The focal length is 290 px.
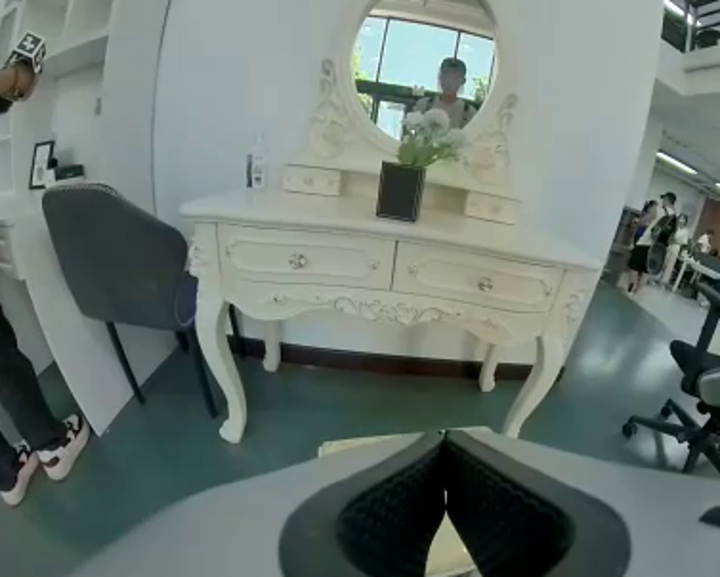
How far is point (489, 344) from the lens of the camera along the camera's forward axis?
3.494 feet

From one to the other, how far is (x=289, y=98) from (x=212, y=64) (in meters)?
0.33

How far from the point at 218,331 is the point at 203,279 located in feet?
0.48

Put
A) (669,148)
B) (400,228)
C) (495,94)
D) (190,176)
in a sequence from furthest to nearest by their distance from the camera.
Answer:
(669,148), (190,176), (495,94), (400,228)

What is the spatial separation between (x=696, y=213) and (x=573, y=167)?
5736 millimetres

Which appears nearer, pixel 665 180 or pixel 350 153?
pixel 350 153

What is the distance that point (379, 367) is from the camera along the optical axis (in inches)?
49.22

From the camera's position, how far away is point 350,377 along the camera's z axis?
123.0cm

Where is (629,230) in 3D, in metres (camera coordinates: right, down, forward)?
(3.882, -0.917, 3.028)

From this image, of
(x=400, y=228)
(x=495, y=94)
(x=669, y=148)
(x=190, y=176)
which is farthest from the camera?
(x=669, y=148)

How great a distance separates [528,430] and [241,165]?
145.7 cm

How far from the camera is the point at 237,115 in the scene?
35.37 inches

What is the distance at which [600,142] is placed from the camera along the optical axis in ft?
2.42

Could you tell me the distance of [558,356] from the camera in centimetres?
63.9

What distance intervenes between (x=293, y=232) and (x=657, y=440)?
1.68m

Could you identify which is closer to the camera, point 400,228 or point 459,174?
point 400,228

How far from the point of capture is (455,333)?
1.16 metres

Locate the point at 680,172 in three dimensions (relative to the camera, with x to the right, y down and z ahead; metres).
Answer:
(5.270, -2.105, 2.795)

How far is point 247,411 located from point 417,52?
4.446 feet

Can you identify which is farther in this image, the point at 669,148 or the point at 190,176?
the point at 669,148

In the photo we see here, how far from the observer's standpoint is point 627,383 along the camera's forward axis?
44.82 inches

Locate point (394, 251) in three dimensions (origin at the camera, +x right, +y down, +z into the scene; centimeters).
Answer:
(7.1, -7.9, 60.7)

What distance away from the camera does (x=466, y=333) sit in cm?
115.7
